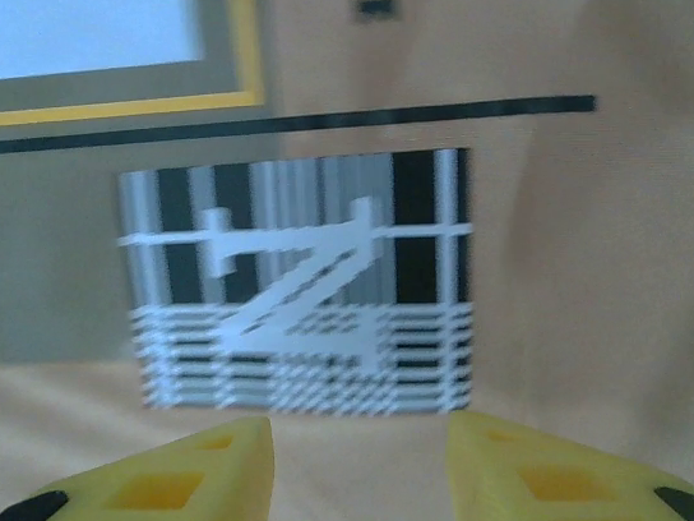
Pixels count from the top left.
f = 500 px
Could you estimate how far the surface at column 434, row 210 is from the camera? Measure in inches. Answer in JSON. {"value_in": 3.9}
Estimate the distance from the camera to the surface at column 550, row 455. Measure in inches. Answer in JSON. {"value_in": 2.9}
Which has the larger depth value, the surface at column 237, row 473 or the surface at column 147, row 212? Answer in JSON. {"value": "surface at column 147, row 212"}
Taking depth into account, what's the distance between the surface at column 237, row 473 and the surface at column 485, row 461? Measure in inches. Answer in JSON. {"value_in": 1.4}
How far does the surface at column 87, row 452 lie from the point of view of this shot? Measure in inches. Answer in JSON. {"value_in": 5.0}
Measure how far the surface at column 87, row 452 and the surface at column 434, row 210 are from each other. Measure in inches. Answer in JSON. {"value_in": 4.2}
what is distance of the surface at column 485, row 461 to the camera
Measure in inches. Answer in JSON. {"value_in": 2.8}
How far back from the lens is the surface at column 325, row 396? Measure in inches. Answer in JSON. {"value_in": 4.5}
